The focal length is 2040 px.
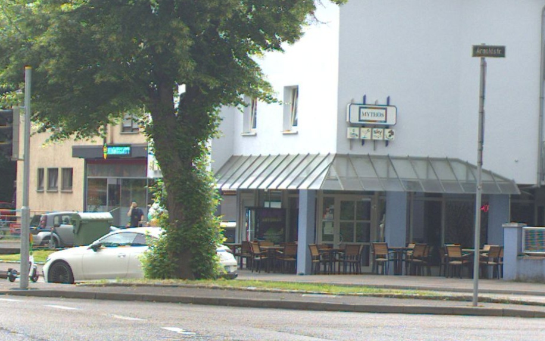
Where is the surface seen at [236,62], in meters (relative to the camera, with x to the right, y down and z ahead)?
(-0.69, -2.03, 38.93)

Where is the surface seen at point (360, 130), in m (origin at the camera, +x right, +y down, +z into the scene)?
(2.42, -1.10, 56.51)

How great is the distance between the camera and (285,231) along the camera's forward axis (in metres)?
63.2

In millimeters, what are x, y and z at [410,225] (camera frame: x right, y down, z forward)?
(3864, 1515, 57221)

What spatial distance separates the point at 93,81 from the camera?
39.0 metres

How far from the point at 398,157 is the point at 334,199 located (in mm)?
4897

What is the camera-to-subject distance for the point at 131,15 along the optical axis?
3779 cm

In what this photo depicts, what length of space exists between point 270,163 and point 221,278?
71.6 ft

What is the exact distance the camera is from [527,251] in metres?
52.3

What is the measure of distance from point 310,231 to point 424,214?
695cm

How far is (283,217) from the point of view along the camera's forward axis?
2488 inches

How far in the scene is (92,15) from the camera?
126ft

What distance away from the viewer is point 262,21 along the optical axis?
130 ft

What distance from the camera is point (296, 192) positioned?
63883 mm

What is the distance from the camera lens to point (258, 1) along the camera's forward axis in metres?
37.4

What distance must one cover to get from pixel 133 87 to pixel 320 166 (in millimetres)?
19580

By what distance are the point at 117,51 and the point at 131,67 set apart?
1264 mm
